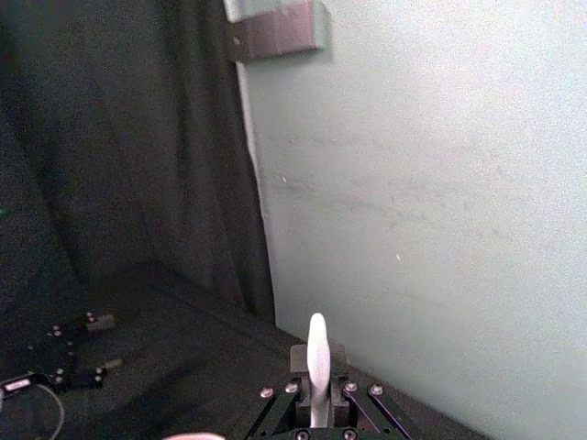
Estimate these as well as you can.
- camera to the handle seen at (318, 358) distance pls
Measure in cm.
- Relative to the camera, the handle seen at (318, 358) sits at a depth of 14.5 centimeters.
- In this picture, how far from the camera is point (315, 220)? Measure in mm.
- From where the picture was taken, point (315, 220) is about 926 millimeters away.
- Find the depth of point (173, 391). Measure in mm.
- Point (173, 391) is at a depth of 538 millimeters.
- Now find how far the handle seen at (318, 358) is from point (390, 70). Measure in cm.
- Straight-line distance, point (390, 70) to the handle seen at (318, 358): 65.2 centimeters.
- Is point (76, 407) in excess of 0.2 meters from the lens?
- Yes
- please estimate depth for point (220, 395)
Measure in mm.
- Looking through the camera, point (220, 395) is about 525 millimeters away.
